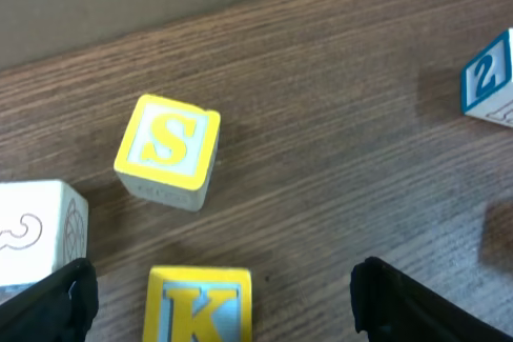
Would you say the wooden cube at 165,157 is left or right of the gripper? Left.
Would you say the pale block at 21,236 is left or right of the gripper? Left.
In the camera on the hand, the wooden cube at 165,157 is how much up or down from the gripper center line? Up 2.1 centimetres.
